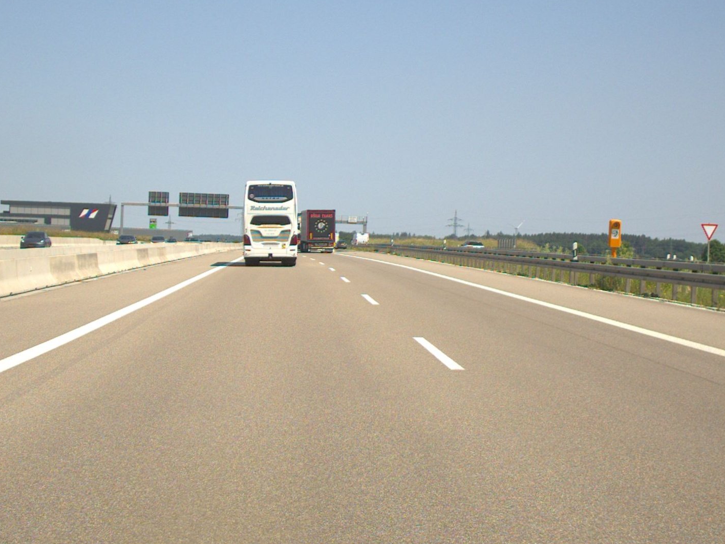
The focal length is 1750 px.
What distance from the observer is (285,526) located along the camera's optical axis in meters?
9.16

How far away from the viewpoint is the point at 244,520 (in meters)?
9.42

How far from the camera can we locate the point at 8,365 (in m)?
19.6

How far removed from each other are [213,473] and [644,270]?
3721cm

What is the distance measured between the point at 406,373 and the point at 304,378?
1309 millimetres

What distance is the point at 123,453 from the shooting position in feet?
39.6

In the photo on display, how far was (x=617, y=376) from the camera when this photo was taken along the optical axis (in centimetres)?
1918

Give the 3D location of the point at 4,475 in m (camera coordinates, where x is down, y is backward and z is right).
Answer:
(1.27, -10.99, -2.25)

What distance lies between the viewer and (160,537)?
883 cm

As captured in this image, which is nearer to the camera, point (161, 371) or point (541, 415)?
point (541, 415)

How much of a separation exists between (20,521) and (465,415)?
6193 mm

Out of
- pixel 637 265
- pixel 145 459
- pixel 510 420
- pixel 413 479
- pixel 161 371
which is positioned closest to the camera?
pixel 413 479

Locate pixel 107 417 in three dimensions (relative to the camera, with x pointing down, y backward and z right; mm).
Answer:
(1191, -14434, -2104)

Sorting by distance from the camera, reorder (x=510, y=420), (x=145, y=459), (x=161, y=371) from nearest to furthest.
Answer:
(x=145, y=459)
(x=510, y=420)
(x=161, y=371)

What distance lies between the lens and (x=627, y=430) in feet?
45.5

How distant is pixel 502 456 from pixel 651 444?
57.7 inches

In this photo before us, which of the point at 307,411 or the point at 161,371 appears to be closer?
the point at 307,411

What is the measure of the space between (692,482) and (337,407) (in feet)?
16.1

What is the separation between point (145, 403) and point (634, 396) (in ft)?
15.4

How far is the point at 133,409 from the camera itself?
49.3ft

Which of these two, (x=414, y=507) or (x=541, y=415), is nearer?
(x=414, y=507)

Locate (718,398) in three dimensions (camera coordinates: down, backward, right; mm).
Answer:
(1190, -16795, 3378)

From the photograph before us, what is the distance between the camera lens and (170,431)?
44.2ft
